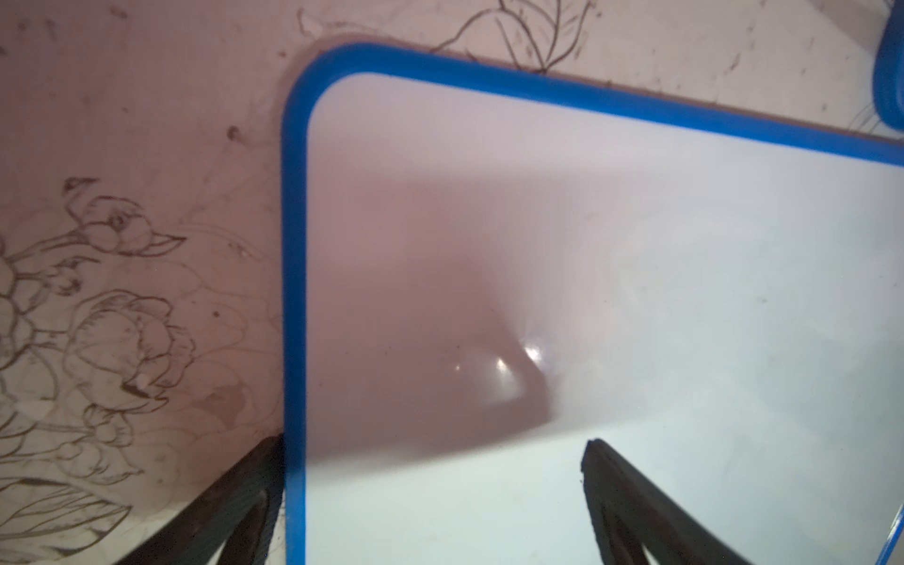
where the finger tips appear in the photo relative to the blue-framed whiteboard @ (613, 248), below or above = below
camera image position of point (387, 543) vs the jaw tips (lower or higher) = lower
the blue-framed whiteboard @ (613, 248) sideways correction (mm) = right: 55
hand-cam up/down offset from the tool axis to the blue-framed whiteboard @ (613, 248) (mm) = up: 51
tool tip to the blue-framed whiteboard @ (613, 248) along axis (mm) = 29
